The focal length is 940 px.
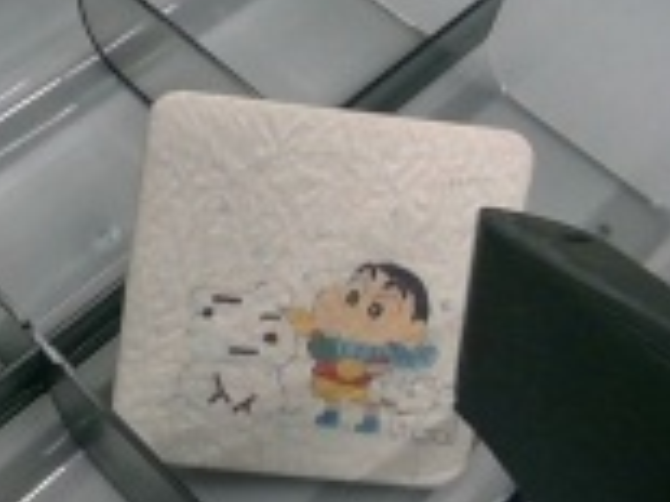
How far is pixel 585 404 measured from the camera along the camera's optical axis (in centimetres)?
8.7

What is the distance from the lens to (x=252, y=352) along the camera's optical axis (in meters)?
0.14

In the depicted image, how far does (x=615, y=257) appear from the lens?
3.67 inches

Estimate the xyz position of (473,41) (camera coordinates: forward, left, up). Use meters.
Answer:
(0.203, -0.027, 0.043)

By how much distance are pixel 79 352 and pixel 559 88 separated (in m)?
0.12

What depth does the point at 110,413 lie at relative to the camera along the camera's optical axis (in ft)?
0.43

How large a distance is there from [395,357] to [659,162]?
8.3 cm

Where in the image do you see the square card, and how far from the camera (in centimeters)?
(313, 287), 14.4 centimeters

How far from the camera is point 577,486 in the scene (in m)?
0.09

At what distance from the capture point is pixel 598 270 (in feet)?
0.29

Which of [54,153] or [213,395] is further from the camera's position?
[54,153]

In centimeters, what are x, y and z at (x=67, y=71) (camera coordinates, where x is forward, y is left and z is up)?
(19.3, 5.7, 3.8)

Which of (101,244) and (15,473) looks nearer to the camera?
(15,473)

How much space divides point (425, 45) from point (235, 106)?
0.06 meters

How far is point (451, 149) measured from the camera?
0.14 m

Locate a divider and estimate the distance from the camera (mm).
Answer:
(175, 499), 131 mm

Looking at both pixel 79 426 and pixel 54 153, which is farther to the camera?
pixel 54 153

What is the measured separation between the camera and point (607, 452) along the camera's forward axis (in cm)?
8.5
